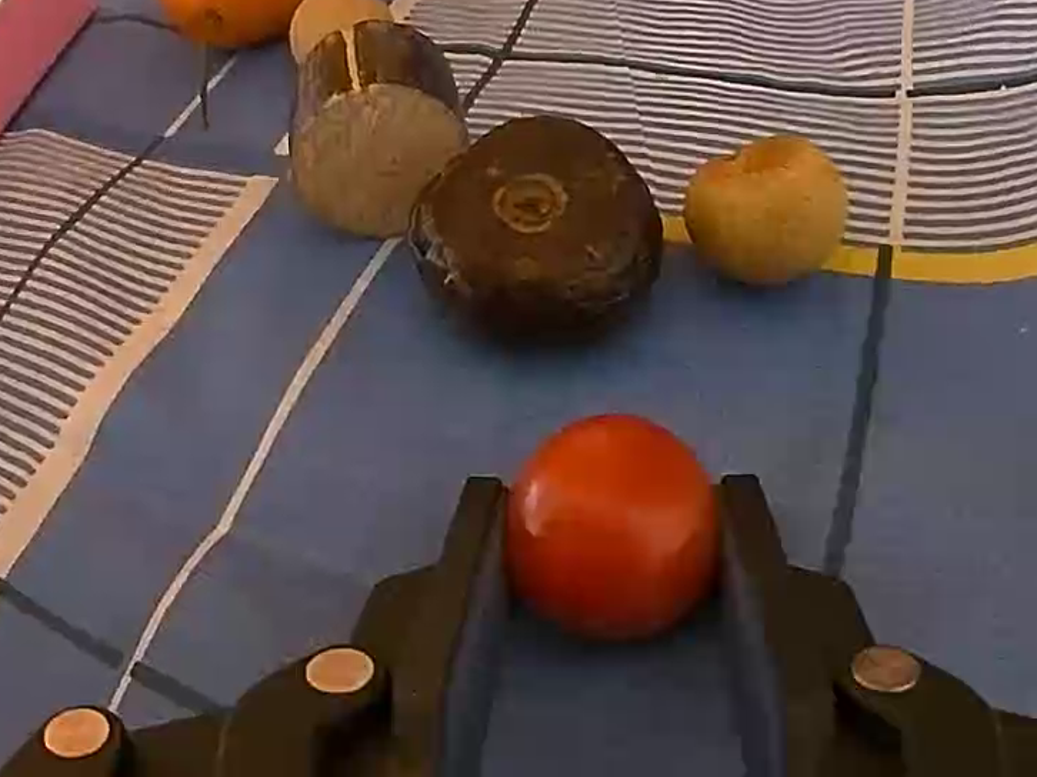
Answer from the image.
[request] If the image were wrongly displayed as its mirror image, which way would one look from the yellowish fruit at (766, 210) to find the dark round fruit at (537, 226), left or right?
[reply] Right
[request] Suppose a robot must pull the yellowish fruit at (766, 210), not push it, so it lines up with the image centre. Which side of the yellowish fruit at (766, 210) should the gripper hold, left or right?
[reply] Left
